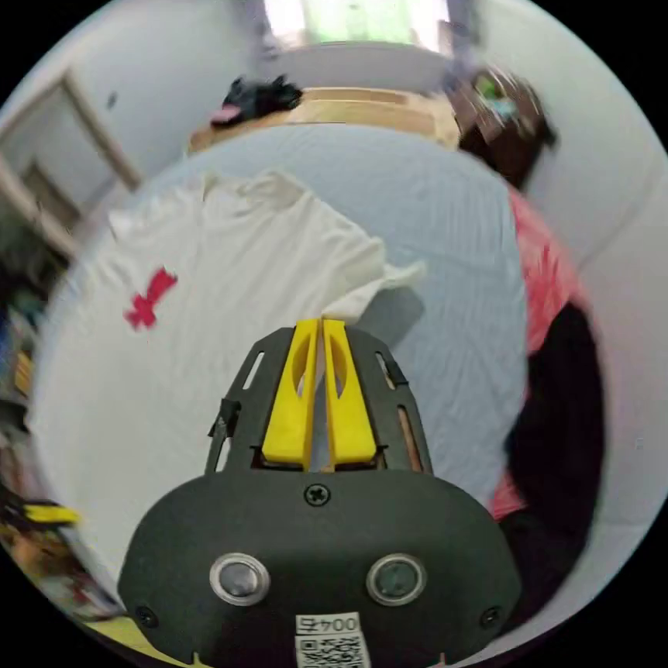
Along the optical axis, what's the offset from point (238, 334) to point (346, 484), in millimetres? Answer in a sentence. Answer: I'd say -177 millimetres.
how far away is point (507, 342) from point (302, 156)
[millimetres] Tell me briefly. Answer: Roughly 492 millimetres.
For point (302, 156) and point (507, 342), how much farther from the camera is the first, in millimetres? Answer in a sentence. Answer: It's 139 millimetres farther away.
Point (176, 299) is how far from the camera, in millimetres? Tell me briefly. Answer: 243 millimetres.
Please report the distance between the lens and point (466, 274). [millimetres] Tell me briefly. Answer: 248 millimetres, roughly.
